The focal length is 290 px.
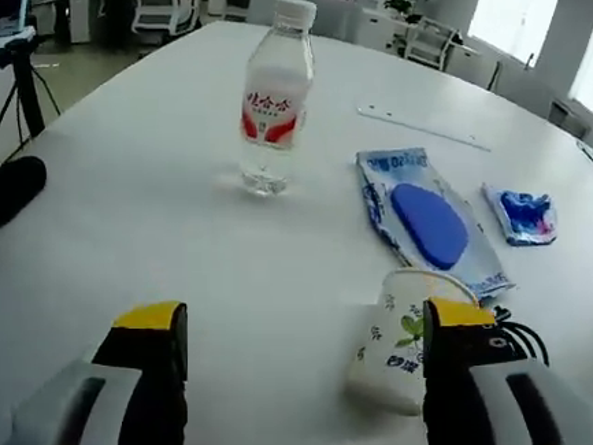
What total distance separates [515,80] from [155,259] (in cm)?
173.8

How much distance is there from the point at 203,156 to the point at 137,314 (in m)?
0.235

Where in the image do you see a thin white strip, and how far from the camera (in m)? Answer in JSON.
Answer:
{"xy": [425, 128], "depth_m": 0.464}

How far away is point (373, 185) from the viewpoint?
29.8 cm

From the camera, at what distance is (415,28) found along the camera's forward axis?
8.041 ft

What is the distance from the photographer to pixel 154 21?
187.9cm

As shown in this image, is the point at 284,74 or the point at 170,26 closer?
the point at 284,74

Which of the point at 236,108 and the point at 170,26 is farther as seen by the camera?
the point at 170,26

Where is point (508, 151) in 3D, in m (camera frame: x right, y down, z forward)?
(0.468, -0.138, 0.498)

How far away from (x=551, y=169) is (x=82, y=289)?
879 millimetres

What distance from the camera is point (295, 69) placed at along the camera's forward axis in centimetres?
18.8

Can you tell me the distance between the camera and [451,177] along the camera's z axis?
36.8 centimetres

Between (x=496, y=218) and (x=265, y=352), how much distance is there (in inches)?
13.02

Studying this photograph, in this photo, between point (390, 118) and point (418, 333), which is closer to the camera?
point (418, 333)

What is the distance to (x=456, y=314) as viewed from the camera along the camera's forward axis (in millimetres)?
96

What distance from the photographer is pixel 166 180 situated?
266 millimetres

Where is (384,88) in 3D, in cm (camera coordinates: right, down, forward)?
(19.5, -29.3, 57.0)

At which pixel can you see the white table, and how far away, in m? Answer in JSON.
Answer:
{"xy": [133, 221], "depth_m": 0.225}

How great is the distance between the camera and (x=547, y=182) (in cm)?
44.4
